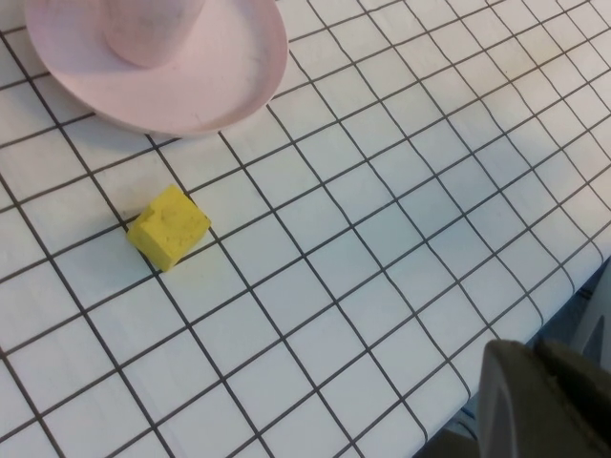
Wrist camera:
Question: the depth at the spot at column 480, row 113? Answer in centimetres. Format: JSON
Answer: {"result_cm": 51.3}

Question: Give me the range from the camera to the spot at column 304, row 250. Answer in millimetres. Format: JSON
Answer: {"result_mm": 401}

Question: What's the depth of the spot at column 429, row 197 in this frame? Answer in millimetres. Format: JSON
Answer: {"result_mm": 458}

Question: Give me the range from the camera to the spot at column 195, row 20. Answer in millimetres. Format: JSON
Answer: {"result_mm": 397}

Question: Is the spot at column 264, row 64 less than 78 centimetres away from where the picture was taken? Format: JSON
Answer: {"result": true}

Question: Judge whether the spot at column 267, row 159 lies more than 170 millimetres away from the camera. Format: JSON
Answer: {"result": true}

